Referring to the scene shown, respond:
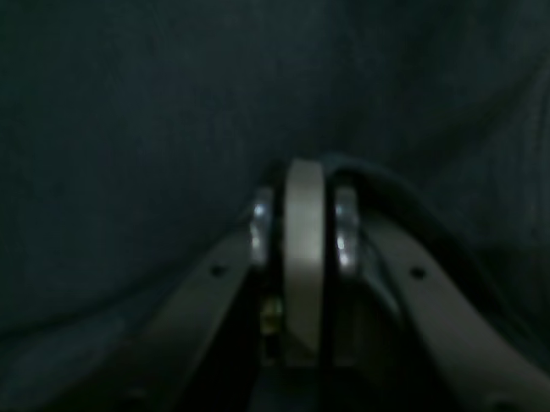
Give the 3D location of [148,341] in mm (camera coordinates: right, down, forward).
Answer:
(-19, 20, 70)

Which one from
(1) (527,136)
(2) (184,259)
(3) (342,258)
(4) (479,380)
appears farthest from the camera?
(2) (184,259)

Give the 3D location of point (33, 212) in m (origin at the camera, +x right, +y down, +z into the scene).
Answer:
(-0.095, 0.003, 0.194)

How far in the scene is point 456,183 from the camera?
0.132 meters

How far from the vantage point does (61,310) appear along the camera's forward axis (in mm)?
192

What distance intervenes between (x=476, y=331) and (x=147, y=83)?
0.150 meters

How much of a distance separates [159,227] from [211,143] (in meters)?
0.036

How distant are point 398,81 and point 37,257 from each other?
0.507 ft

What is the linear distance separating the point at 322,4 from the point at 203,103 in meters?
0.051

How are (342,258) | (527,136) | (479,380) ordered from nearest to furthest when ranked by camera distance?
(479,380) → (342,258) → (527,136)

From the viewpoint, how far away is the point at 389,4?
5.42 inches

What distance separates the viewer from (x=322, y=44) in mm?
150

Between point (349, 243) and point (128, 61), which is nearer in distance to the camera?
point (349, 243)

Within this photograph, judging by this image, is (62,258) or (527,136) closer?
(527,136)

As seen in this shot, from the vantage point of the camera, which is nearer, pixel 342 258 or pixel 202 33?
pixel 342 258

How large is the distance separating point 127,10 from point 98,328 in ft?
0.406

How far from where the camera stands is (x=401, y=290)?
75 millimetres

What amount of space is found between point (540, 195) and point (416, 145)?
37 millimetres

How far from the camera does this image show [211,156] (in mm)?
164

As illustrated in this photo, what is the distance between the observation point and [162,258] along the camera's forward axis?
173mm

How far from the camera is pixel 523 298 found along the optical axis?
0.408 feet

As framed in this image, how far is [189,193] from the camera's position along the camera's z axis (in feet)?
0.550

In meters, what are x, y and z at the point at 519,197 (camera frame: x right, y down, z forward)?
(0.068, -0.002, 0.124)
